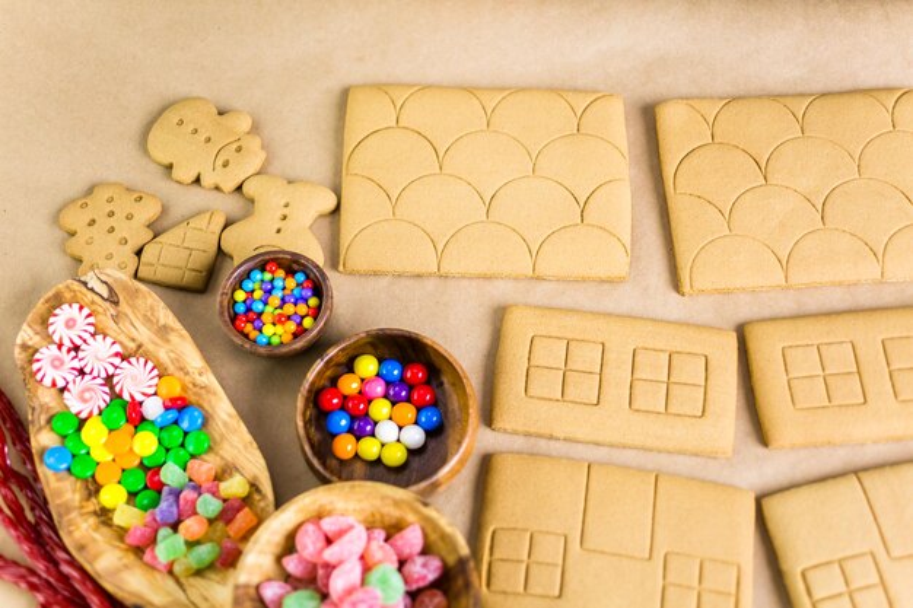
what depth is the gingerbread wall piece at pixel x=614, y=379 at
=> around 58.6 cm
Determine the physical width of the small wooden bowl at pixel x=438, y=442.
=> around 8.8 cm
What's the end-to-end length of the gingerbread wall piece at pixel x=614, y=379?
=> around 12.1 cm
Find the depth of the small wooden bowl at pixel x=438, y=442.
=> around 57.4 cm
